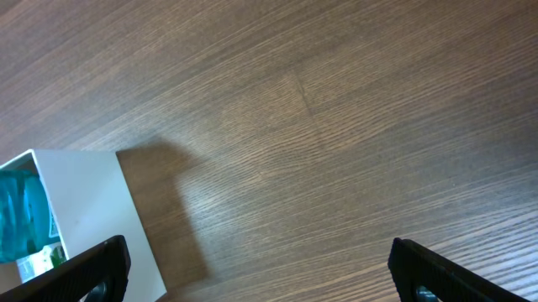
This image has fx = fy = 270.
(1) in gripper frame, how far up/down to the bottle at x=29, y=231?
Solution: down 88 millimetres
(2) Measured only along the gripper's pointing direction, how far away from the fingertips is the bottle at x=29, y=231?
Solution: about 107 millimetres
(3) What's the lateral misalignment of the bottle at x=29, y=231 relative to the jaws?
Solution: left 203 millimetres
